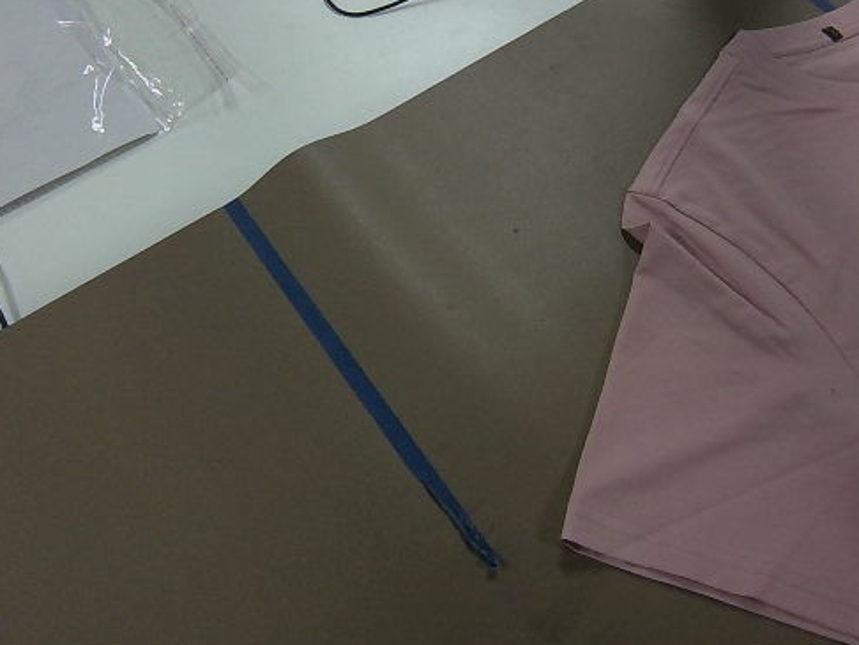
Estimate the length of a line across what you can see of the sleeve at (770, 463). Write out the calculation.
Actual size ≈ 15.2 cm
Edge pixels: (725, 599), (817, 324)
Apparent size = √((817 − 725)² + (599 − 324)²) = 290 px
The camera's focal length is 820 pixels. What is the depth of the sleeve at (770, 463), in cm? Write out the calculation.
Distance = focal length × actual size / apparent size = 820 × 15.2 / 290 = 43.0 cm
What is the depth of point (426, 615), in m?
0.373
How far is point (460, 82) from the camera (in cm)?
52.8
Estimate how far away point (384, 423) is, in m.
0.417
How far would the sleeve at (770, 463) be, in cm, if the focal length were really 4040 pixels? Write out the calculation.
Distance = focal length × actual size / apparent size = 4040 × 15.2 / 290 = 211.8 cm
